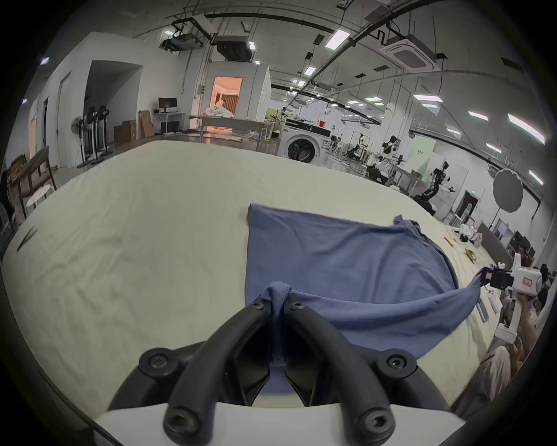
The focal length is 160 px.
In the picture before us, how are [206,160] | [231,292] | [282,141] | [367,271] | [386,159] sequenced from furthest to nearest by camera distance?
[386,159] > [282,141] > [206,160] > [367,271] > [231,292]

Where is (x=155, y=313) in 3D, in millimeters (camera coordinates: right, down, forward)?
(-145, 106, 138)

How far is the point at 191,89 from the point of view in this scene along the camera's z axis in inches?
161.73

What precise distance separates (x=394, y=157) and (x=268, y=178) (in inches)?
205.32

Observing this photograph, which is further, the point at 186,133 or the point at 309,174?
the point at 186,133

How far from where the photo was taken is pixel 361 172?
4.832 m

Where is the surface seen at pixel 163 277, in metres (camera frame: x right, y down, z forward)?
(-0.156, 0.074, 0.179)

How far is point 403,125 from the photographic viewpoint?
4.859 meters

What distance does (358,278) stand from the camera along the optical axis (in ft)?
0.843

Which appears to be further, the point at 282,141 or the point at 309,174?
the point at 282,141

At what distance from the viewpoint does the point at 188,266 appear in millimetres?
207

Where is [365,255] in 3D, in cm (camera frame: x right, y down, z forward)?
(18.0, 6.6, 31.0)

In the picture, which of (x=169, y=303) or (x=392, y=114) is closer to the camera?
(x=169, y=303)

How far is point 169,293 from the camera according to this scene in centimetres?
16.5

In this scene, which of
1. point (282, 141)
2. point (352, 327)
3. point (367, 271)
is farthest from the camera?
point (282, 141)

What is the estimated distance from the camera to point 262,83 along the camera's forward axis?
15.810ft

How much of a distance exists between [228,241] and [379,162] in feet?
17.697

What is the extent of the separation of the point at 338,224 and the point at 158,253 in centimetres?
37.7

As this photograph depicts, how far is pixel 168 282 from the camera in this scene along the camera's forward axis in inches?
6.95

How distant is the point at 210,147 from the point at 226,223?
27.51 inches

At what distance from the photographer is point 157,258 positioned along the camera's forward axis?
19.8 cm

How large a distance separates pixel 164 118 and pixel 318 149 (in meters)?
5.391

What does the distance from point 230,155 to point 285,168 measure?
0.893 feet
